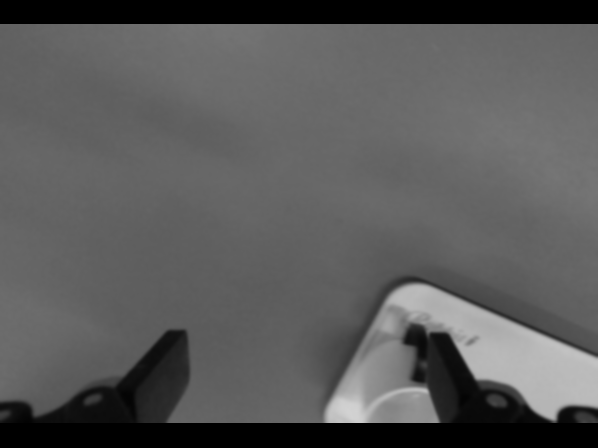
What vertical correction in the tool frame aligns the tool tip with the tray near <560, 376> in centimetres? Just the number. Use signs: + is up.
-16
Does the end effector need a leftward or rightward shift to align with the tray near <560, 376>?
right
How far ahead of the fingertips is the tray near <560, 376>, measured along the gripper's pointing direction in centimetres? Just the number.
28
